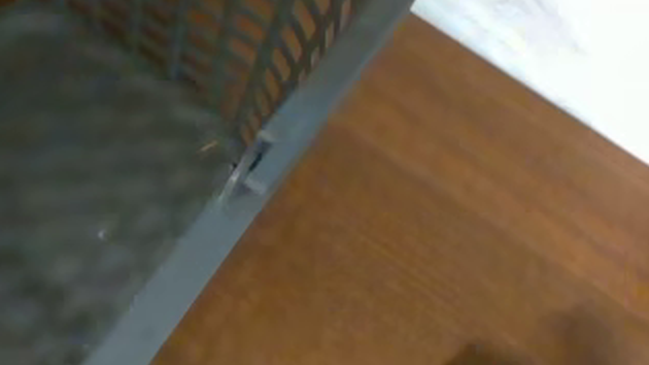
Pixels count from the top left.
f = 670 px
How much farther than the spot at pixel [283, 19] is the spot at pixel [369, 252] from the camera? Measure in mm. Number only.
152
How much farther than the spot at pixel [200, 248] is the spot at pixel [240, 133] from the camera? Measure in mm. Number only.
280
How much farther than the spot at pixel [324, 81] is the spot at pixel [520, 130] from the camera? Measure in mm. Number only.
368
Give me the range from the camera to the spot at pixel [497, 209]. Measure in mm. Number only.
583
